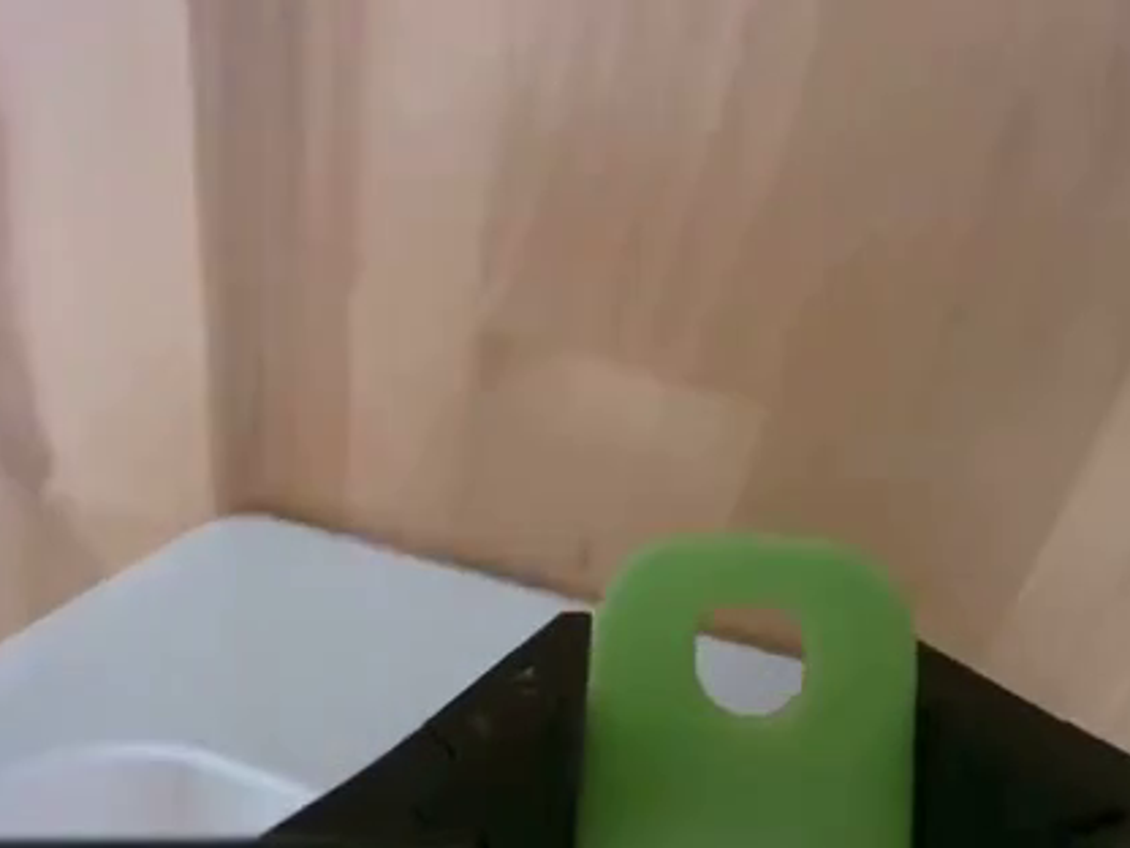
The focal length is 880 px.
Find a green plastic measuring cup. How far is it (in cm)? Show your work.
Location: (745, 811)
Edges: (584, 755), (910, 762)
Span in pixels = √((910 - 584)² + (762 - 755)²) = 326 px
Actual span ≈ 3.1 cm
Depth = focal length × actual span / span in pixels = 880 × 3.1 / 326 = 8.4 cm
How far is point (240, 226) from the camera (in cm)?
14.2
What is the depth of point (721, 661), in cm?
14.5
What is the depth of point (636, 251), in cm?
13.2
